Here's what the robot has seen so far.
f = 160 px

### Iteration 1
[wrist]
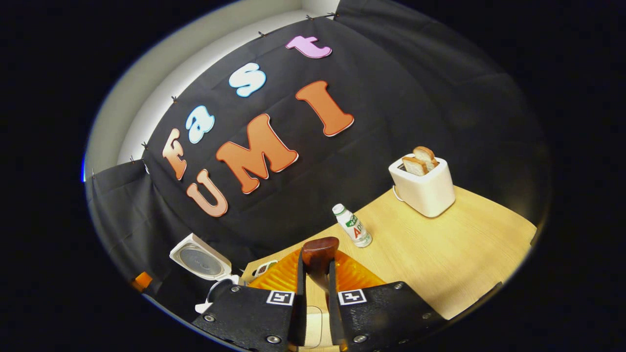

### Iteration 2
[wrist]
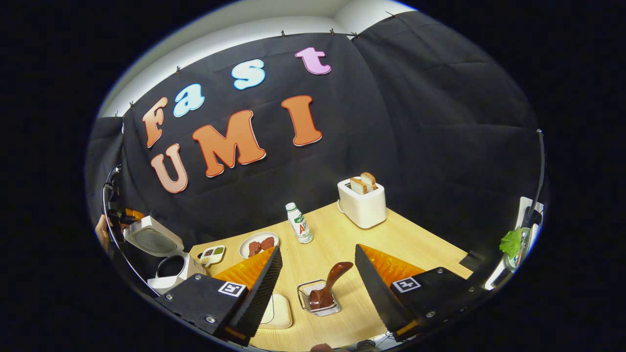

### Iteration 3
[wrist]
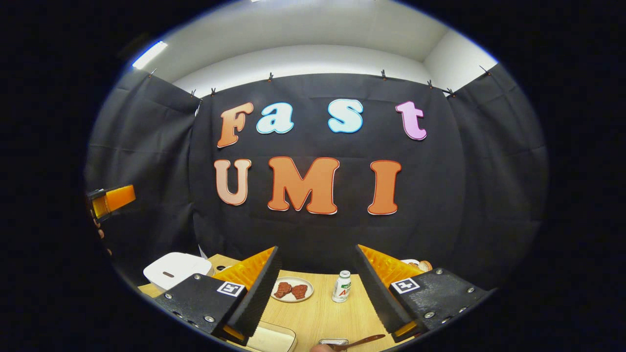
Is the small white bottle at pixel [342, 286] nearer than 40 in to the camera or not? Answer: yes
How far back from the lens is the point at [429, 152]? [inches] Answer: The camera is 27.5 in from the point at [429, 152].
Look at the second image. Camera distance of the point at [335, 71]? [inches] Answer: I'd say 29.6 in.
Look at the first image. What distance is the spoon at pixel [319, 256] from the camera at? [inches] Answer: The depth is 4.3 in.
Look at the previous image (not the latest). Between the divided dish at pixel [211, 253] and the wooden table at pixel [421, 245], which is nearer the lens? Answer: Going with the wooden table.
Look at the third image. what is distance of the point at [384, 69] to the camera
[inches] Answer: 33.2 in from the camera.
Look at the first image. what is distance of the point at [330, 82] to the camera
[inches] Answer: I'd estimate 24.1 in.
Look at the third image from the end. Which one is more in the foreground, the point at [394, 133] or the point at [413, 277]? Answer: The point at [413, 277] is nearer the lens.
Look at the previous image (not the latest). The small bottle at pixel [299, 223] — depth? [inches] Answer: Approximately 21.6 in.
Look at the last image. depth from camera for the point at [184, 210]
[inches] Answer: Roughly 34.1 in from the viewpoint.
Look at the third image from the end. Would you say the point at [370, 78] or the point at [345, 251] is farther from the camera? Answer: It would be the point at [370, 78].
